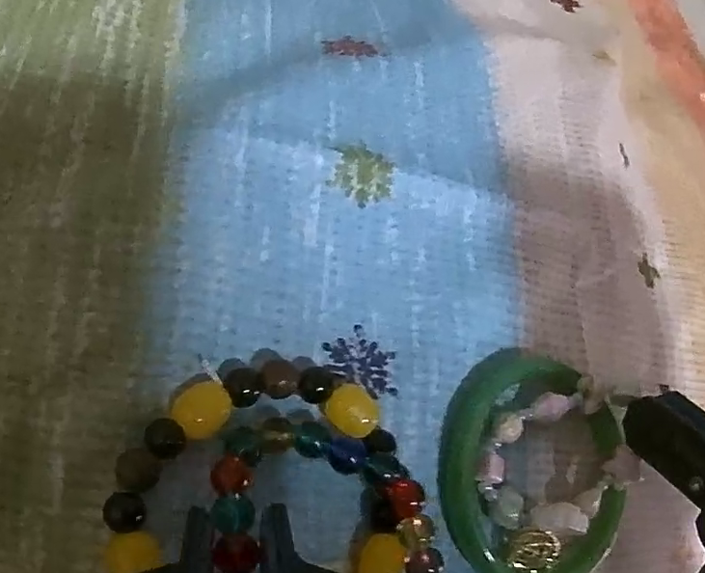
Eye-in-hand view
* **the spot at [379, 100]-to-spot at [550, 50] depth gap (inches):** 2.5
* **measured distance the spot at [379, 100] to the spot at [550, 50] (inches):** 4.7
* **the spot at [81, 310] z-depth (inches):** 5.1
